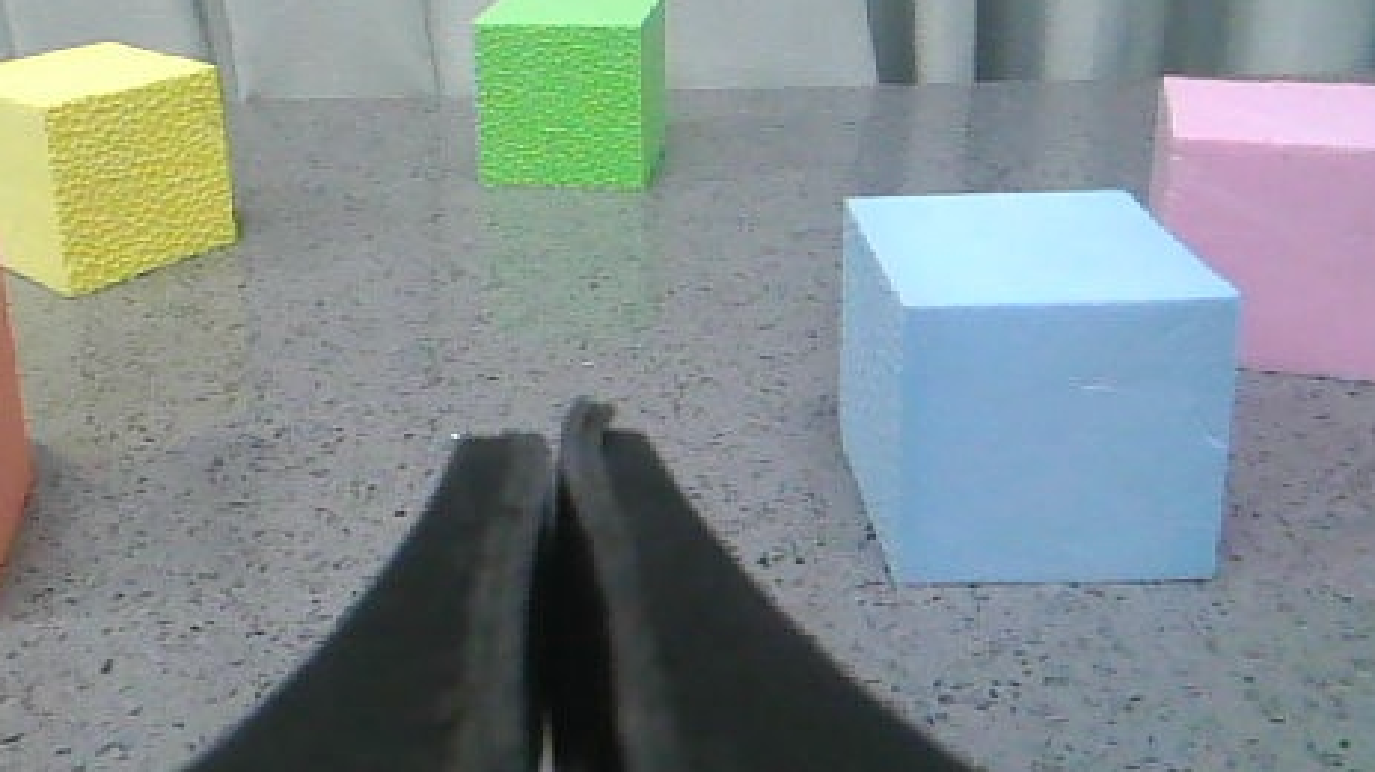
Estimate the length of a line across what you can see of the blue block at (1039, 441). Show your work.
Physical size ≈ 8.2 cm
Opposite edges: (1039, 194), (1039, 580)
Size in the image = 580 - 194 = 386 px
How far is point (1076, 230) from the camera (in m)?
0.301
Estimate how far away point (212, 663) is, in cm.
27.1
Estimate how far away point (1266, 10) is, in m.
0.640
